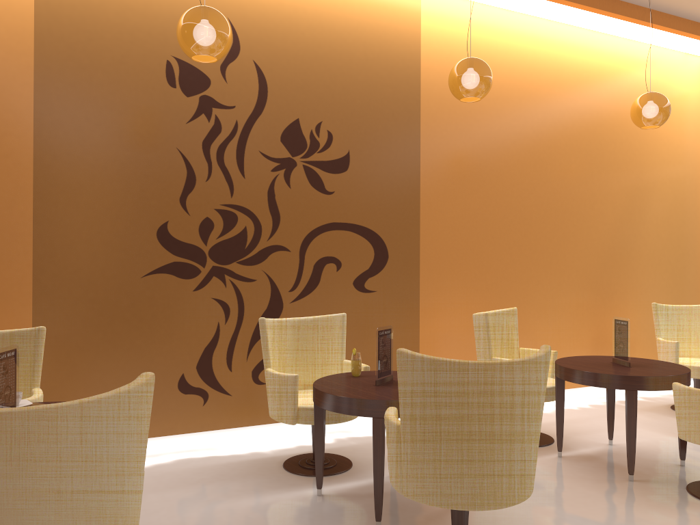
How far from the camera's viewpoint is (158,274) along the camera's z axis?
4469mm

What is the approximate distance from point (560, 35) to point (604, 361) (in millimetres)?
3571

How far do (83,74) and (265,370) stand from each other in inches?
95.4

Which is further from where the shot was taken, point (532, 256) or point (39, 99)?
point (532, 256)

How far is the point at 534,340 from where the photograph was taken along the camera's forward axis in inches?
239

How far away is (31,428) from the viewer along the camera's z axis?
1.66 meters

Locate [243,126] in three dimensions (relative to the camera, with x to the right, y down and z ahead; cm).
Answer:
(-84, -107, 475)

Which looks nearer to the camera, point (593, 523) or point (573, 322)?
point (593, 523)

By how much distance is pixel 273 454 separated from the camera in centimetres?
440

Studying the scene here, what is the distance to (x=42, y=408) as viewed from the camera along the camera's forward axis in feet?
5.48

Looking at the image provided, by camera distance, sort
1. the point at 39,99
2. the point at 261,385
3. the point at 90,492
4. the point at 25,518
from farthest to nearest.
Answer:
the point at 261,385
the point at 39,99
the point at 90,492
the point at 25,518

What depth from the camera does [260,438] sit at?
479cm

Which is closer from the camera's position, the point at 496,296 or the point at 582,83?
the point at 496,296

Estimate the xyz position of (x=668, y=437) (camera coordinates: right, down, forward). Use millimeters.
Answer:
(2563, 1407, 4883)

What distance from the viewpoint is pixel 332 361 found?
4478 mm

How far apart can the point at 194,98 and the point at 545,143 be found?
3521mm

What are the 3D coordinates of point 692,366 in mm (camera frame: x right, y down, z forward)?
(3151, 958, 5572)

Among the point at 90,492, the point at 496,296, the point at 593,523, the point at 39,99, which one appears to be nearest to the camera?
the point at 90,492

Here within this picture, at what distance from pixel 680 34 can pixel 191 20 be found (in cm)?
560

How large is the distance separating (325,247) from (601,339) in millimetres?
3373

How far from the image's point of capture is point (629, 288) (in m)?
6.68

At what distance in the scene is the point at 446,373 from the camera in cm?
250

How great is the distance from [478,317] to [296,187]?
5.86 feet
